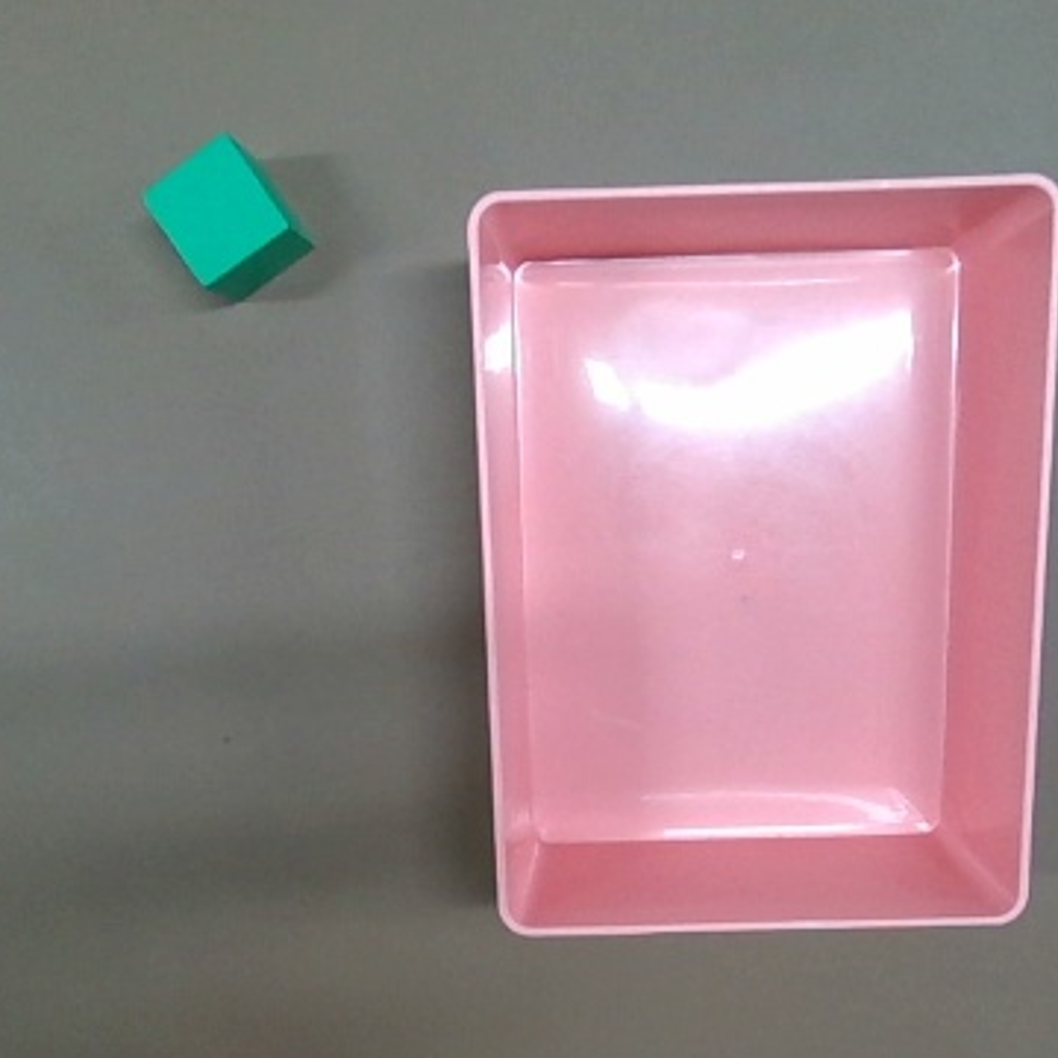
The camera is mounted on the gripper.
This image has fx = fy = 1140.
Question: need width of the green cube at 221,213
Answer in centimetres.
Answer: about 5.0 centimetres

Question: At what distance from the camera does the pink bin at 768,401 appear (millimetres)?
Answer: about 565 millimetres

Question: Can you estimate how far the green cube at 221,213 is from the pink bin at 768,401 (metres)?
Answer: about 0.270 metres

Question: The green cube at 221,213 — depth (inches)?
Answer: about 19.9 inches

